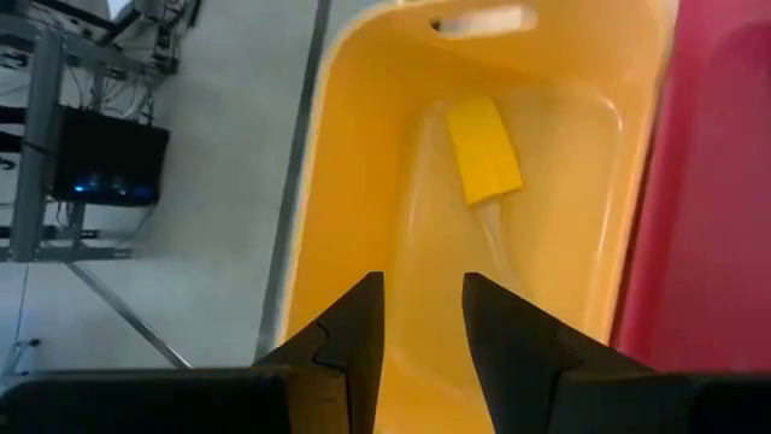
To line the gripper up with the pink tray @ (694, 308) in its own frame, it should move 12.1 cm right and 3.7 cm down.
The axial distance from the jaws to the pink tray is 4.7 cm.
